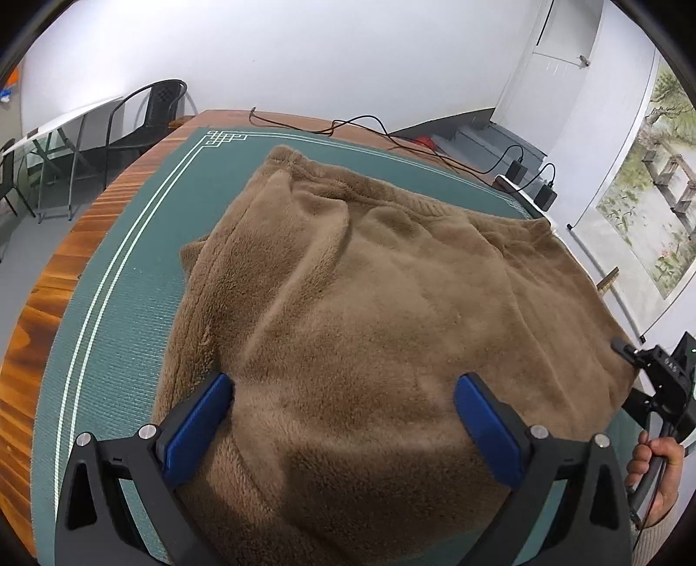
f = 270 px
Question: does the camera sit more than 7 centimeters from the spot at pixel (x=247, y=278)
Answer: yes

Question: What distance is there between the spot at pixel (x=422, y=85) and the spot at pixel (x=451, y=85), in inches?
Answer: 9.6

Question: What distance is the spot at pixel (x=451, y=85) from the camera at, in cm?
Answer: 141.4

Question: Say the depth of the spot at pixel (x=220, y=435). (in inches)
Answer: 3.3

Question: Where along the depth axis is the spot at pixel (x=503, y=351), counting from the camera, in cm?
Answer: 13.5

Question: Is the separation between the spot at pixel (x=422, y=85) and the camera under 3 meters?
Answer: yes

